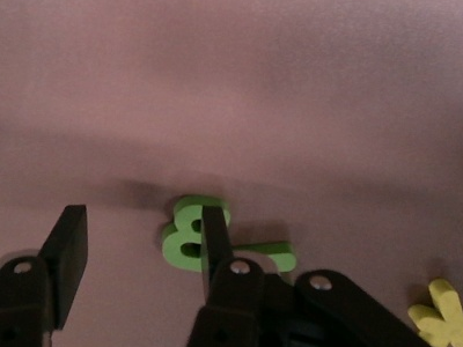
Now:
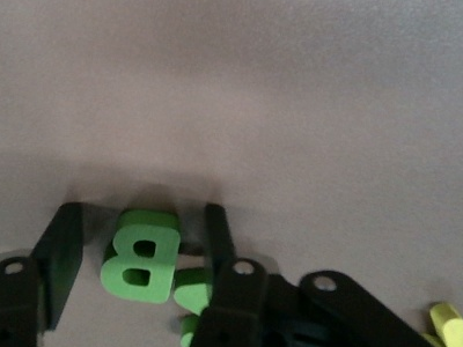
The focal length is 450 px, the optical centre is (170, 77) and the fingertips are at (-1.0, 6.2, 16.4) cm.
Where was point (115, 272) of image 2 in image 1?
[174, 246]
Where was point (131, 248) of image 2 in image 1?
[189, 225]
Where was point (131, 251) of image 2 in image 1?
[189, 228]
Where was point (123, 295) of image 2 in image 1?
[181, 266]
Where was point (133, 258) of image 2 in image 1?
[190, 234]
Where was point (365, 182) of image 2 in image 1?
[362, 174]
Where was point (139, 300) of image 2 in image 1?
[193, 270]
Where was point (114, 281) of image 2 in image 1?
[173, 254]
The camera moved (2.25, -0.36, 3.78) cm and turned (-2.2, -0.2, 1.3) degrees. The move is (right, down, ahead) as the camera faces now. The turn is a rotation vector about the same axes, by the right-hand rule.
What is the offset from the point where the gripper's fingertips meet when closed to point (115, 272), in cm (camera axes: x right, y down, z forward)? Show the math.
In image 1: (174, 246)
Lens distortion: small
Without the rotation = (174, 246) rotated by (2.2, 0.2, -1.3) degrees = (179, 226)
Shift in x = 179 - 115 = 64 px
Pixels from centre = 179 - 170 = 9 px
Depth = (focal length * move right - pixels from centre * move ahead) / shift = (450 * 2.25 - 9 * 3.78) / 64 = (1012.5 - 34.02) / 64 = 978.48 / 64 = 15.3 cm
Right of the camera = (x - centre x) * depth / focal length = (115 - 170) * 15.3 / 450 = -1.9 cm
Down from the camera = (y - centre y) * depth / focal length = (272 - 77) * 15.3 / 450 = 6.6 cm
From the fingertips = (right, down, depth) - fingertips = (-1.9, 6.6, 15.3) - (-1.0, 6.2, 16.4) = (-0.9, 0.4, -1.1) cm
Is that point where the fingertips would close? yes
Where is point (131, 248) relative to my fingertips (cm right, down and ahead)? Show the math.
In image 1: (189, 225)
Lens distortion: small
Without the rotation = (189, 225) rotated by (2.2, 0.2, -1.3) degrees = (193, 206)
Shift in x = 193 - 131 = 62 px
Pixels from centre = 193 - 170 = 23 px
Depth = (focal length * move right - pixels from centre * move ahead) / shift = (450 * 2.25 - 23 * 3.78) / 62 = (1012.5 - 86.94) / 62 = 925.56 / 62 = 14.9 cm
Right of the camera = (x - centre x) * depth / focal length = (131 - 170) * 14.9 / 450 = -1.3 cm
Down from the camera = (y - centre y) * depth / focal length = (248 - 77) * 14.9 / 450 = 5.7 cm
From the fingertips = (right, down, depth) - fingertips = (-1.3, 5.7, 14.9) - (-1.0, 6.2, 16.4) = (-0.3, -0.5, -1.5) cm
Is that point where the fingertips would close? yes
